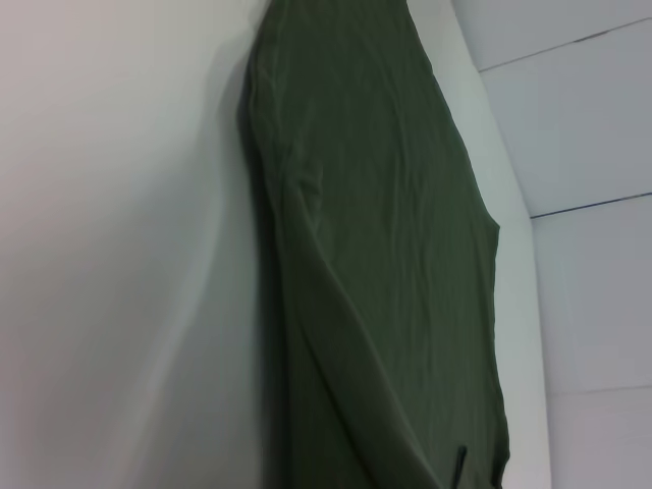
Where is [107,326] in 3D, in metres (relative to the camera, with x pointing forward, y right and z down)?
(0.220, -0.075, 0.028)

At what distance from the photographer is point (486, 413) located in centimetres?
63.8

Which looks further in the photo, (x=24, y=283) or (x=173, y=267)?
(x=173, y=267)

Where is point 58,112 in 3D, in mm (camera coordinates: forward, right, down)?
(219, -91, -48)

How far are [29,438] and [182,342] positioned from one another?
3.02 inches

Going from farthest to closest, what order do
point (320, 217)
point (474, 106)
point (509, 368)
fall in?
1. point (474, 106)
2. point (509, 368)
3. point (320, 217)

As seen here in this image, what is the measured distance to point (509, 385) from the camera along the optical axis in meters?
0.78

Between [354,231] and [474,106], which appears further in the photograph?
[474,106]

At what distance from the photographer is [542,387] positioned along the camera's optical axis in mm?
988

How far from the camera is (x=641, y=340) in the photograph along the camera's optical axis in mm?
976

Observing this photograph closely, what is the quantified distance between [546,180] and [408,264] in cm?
71.4

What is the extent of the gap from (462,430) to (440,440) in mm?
63

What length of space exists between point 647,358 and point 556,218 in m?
0.32

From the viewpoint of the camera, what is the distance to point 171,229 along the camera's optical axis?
0.857 feet

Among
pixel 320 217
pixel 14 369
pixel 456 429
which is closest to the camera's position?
pixel 14 369

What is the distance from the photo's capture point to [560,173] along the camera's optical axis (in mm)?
1112

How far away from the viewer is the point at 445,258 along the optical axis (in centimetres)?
62.5

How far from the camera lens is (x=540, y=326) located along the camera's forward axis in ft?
3.52

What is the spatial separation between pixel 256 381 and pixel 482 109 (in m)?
0.79

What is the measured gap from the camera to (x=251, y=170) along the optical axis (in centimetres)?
32.6

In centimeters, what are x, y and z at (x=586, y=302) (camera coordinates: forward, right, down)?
(105.8, 45.1, 9.1)

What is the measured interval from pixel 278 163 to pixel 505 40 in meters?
0.75

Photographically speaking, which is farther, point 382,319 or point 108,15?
point 382,319
